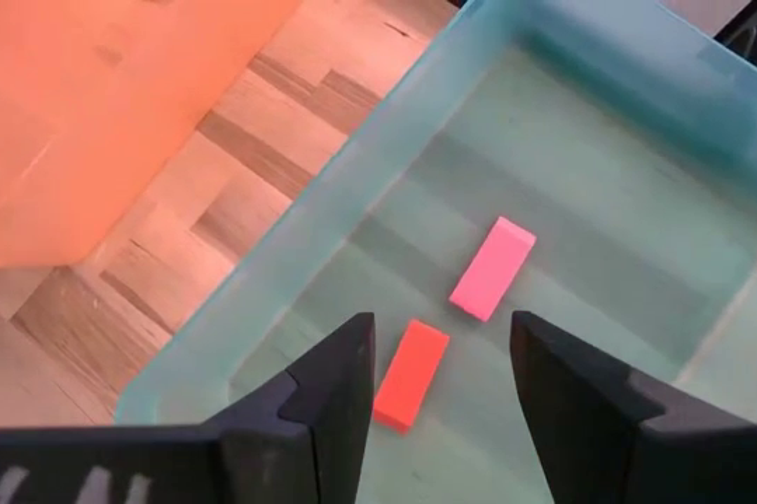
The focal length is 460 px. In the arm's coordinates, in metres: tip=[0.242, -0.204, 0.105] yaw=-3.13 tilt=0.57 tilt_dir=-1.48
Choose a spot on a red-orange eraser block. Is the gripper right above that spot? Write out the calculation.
Red-orange eraser block: pixel (422, 343)
Going straight down, the gripper lands at: (440, 339)
Offset right in the image ~ -0.008 m
Offset up in the image ~ -0.002 m
Image right, in the arm's axes = (cos(yaw), sin(yaw)) = (cos(-3.13), sin(-3.13)) = (-1.000, -0.012)
Image up, in the arm's axes = (-sin(yaw), cos(yaw)) = (0.012, -1.000)
Move = offset right * image right + offset up * image up = -0.008 * (-1.000, -0.012) + (-0.002) * (0.012, -1.000) = (0.008, 0.002) m
Goal = tip + move = (0.242, -0.204) + (0.008, 0.002) = (0.250, -0.202) m
Distance to move = sqrt(0.008**2 + 0.002**2) = 0.008 m
Lined up (within 0.02 m)? 0.008 < 0.02, so yes
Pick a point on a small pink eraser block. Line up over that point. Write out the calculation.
Small pink eraser block: pixel (501, 256)
Going straight down, the gripper lands at: (440, 339)
Offset right in the image ~ 0.029 m
Offset up in the image ~ 0.040 m
Image right, in the arm's axes = (cos(yaw), sin(yaw)) = (cos(-3.13), sin(-3.13)) = (-1.000, -0.012)
Image up, in the arm's axes = (-sin(yaw), cos(yaw)) = (0.012, -1.000)
Move = offset right * image right + offset up * image up = 0.029 * (-1.000, -0.012) + 0.040 * (0.012, -1.000) = (-0.029, -0.040) m
Goal = tip + move = (0.242, -0.204) + (-0.029, -0.040) = (0.213, -0.244) m
Distance to move = sqrt((-0.029)**2 + (-0.040)**2) = 0.049 m
Lined up to begin with (within 0.02 m)? 0.049 >= 0.02, so no
